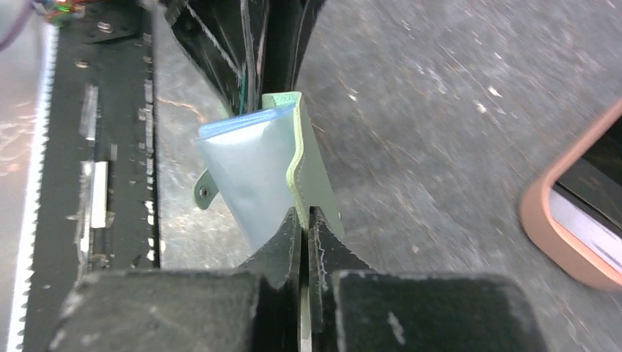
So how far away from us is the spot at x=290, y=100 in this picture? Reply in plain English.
The z-distance from the camera to the spot at x=290, y=100 is 0.175 m.
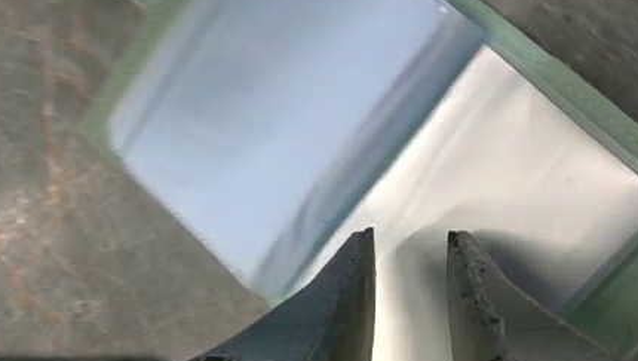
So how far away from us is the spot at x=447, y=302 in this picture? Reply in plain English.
The z-distance from the camera to the spot at x=447, y=302 is 0.168 m.
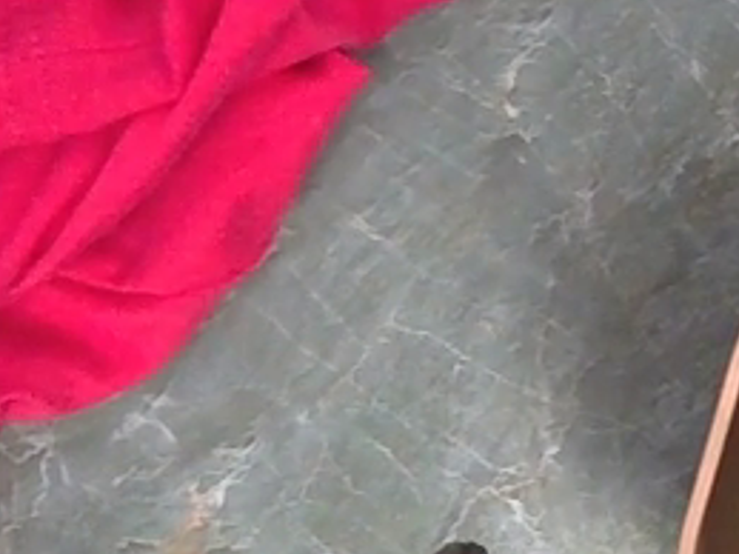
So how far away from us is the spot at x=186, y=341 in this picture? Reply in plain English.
The z-distance from the camera to the spot at x=186, y=341 is 0.256 m.
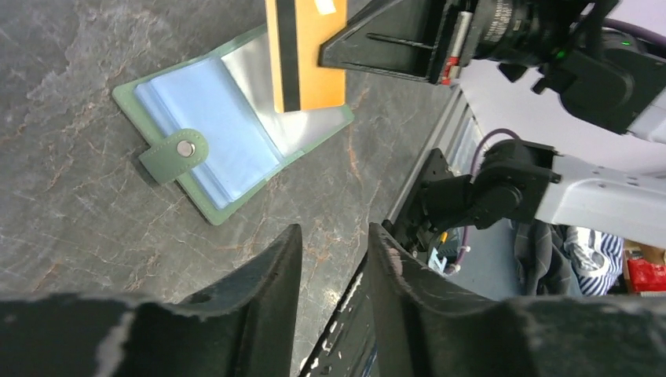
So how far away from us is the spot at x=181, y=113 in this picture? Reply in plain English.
The z-distance from the camera to the spot at x=181, y=113 is 0.223 m.
